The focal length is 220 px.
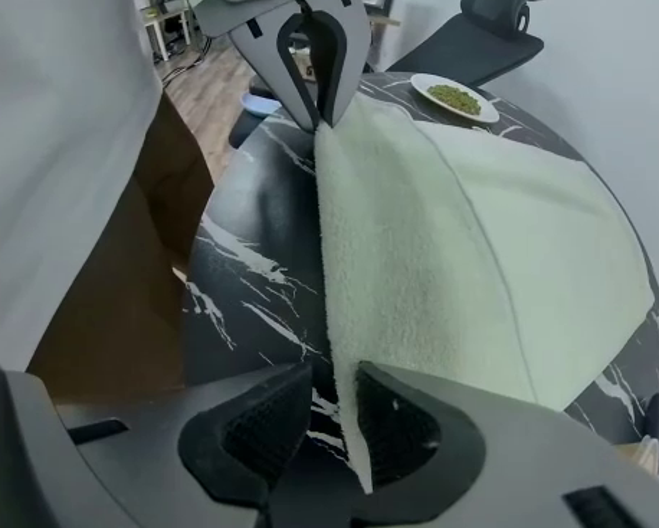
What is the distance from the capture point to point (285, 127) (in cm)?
19.6

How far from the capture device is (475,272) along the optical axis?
133mm

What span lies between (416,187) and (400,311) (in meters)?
0.09

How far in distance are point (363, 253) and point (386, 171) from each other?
70 millimetres

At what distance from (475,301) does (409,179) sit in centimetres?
10.0

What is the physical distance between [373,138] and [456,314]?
0.15 m

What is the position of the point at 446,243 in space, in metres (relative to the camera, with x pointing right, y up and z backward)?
(0.081, 0.014, -0.138)

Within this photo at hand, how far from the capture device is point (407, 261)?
5.23 inches

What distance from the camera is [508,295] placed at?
129 millimetres

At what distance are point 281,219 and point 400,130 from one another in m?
0.14

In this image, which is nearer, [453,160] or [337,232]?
[337,232]

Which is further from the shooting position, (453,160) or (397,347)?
(453,160)

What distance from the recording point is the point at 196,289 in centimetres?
12.1

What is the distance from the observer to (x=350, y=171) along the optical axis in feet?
0.49

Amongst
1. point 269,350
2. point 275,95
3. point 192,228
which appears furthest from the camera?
point 192,228

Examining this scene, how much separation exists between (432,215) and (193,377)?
18.2 centimetres

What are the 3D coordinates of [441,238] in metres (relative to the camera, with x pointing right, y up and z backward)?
(0.077, 0.018, -0.139)

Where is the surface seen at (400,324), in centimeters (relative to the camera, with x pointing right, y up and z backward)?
(4.2, -3.6, -12.1)

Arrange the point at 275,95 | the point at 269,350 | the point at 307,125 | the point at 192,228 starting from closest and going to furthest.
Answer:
the point at 269,350 < the point at 275,95 < the point at 307,125 < the point at 192,228

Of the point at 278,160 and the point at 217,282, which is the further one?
the point at 278,160

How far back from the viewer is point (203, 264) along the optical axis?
0.420 ft

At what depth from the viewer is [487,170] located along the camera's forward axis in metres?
0.17

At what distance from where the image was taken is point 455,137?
0.19 metres
